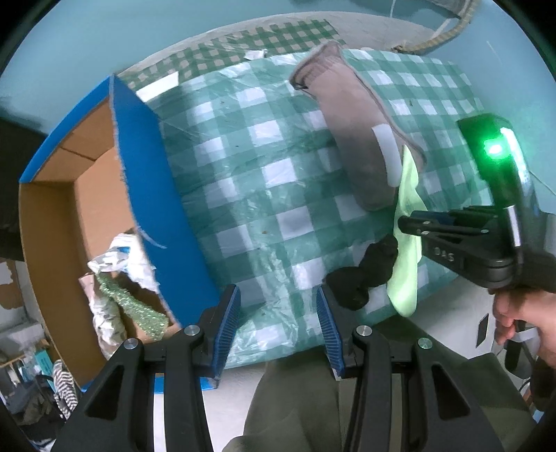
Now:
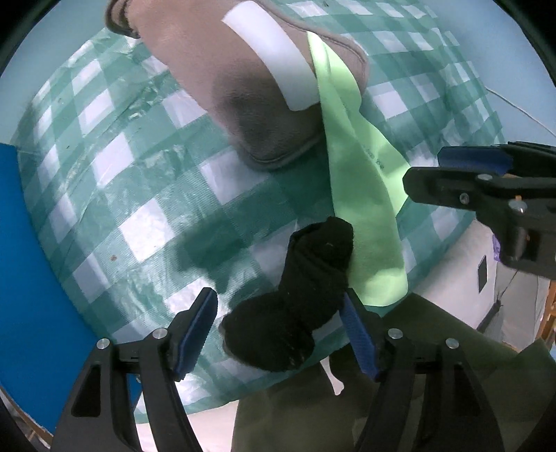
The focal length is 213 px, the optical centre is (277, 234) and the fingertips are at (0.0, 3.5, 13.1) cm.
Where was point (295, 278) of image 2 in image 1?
[368, 260]
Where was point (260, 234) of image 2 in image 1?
[357, 241]
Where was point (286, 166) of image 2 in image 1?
[377, 211]
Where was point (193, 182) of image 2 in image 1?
[330, 205]
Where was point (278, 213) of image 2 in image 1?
[367, 234]
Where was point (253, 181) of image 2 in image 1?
[360, 214]
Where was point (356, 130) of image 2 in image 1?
[412, 200]
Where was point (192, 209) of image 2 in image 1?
[326, 219]
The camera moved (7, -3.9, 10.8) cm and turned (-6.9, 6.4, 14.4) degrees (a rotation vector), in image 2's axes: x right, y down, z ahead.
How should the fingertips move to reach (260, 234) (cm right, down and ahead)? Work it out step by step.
In image 1: (357, 241)
Lens distortion: too large to triangulate
Depth by eye ≈ 12.6 cm
Right of the camera = (x − centre x) × depth ÷ focal length = (260 − 277) × 12.6 ÷ 213 = -1.0 cm
Down from the camera = (y − centre y) × depth ÷ focal length = (234 − 234) × 12.6 ÷ 213 = 0.0 cm
From the fingertips = (right, down, depth) − fingertips = (-1.0, 0.0, 12.6) − (0.0, 3.5, 13.1) = (-1.0, -3.5, -0.5) cm
If I closed now, would that point be between the fingertips? no
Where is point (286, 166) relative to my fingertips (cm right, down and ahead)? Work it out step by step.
In image 1: (377, 211)
Lens distortion: too large to triangulate
Depth by eye ≈ 12.3 cm
Right of the camera ≈ 0.5 cm
Down from the camera ≈ -4.1 cm
From the fingertips = (right, down, depth) − fingertips = (0.5, -4.1, 12.3) − (0.0, 3.5, 13.1) = (0.5, -7.6, -0.8) cm
If I closed now, would that point be between the fingertips? no
